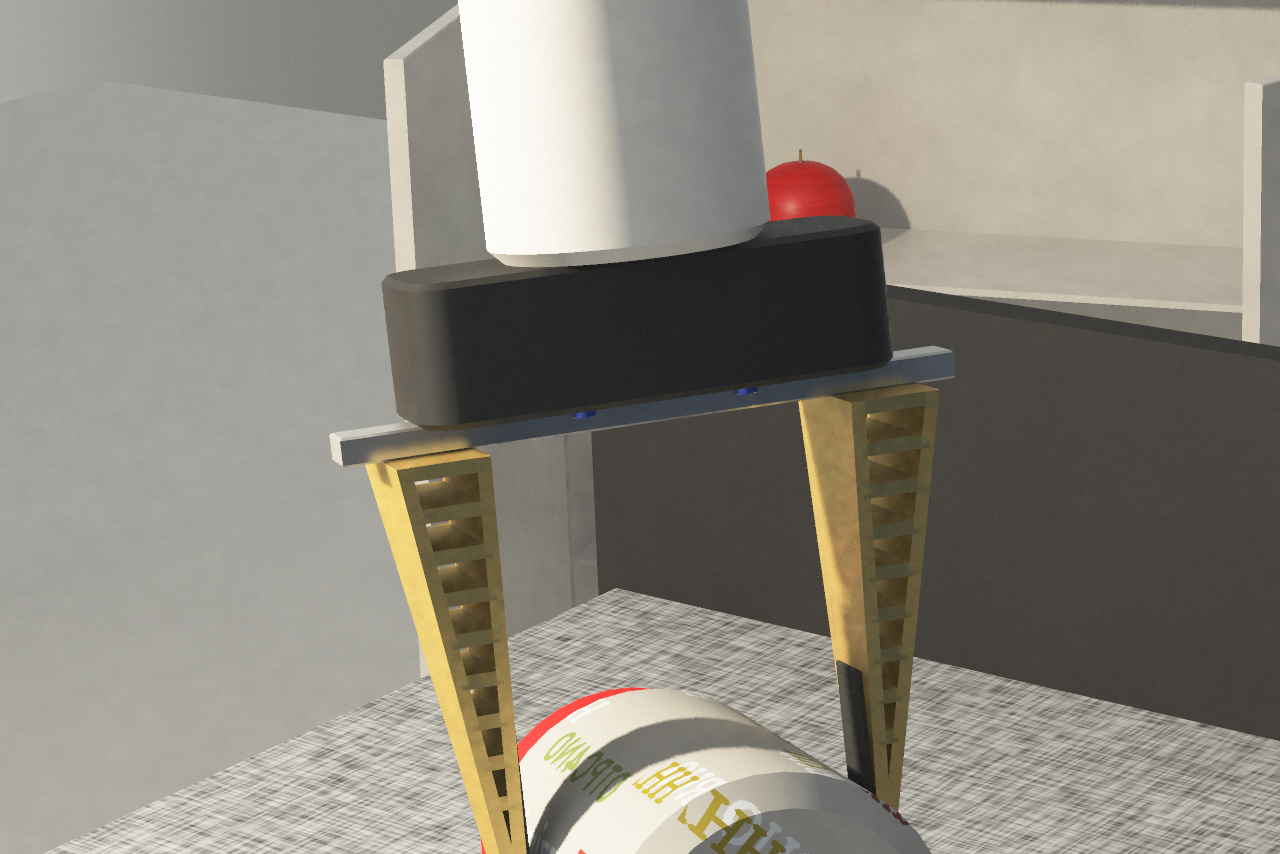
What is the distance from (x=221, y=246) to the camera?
605.1 centimetres

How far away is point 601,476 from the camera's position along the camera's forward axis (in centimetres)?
190.3

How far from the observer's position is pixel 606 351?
735mm

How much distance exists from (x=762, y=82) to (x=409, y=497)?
2280 millimetres

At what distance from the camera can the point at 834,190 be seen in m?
2.859

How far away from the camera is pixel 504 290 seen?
0.728m

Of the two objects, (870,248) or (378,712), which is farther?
(378,712)

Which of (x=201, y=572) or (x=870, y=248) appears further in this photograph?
(x=201, y=572)

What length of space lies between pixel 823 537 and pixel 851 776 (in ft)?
0.168

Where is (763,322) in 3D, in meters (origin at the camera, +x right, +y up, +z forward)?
(0.025, 0.021, 0.743)

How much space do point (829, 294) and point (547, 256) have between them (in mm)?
59

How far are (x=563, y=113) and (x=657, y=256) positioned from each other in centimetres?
3.4

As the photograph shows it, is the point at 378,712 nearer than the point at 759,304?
No

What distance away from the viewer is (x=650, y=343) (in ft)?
2.419

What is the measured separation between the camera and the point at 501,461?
2760 mm

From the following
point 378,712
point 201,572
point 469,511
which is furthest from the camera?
point 201,572

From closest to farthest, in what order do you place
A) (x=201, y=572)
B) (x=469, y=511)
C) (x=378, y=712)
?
(x=469, y=511)
(x=378, y=712)
(x=201, y=572)

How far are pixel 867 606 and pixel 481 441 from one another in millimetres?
88

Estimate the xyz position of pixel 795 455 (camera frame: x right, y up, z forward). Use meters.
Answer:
(0.077, -0.014, 1.819)

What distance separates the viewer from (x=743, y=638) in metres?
1.839

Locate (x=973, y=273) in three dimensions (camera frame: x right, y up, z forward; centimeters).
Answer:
(25.6, 11.8, 283.7)

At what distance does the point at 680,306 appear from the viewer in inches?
29.06

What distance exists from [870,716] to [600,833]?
2.71 inches
